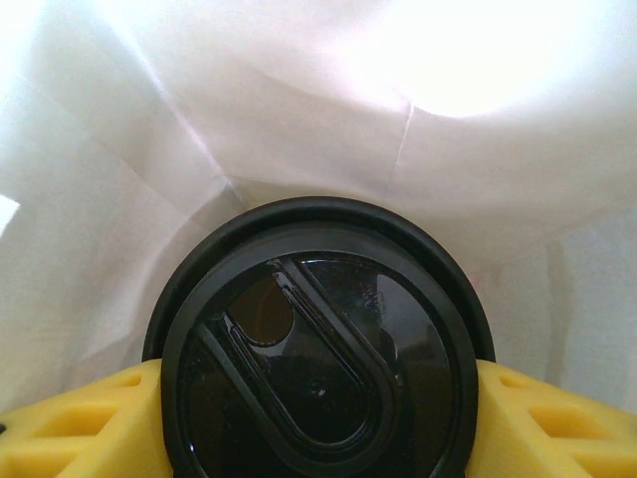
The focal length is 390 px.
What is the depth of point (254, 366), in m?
0.083
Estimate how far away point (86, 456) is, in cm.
5.7
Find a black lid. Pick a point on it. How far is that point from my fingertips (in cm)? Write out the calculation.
Where the fingertips would meet: at (318, 384), depth: about 9.4 cm
Black lid: at (319, 358), depth: about 8.2 cm
Forward = object depth - fingertip depth = 8.2 - 9.4 = -1.2 cm
Right of the fingertips: about 0.0 cm
Down from the fingertips: about -1.0 cm
Total distance = sqrt(forward^2 + right^2 + down^2) = sqrt((-1.2)^2 + 0.0^2 + (-1.0)^2) = 1.6 cm
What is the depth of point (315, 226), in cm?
8.6
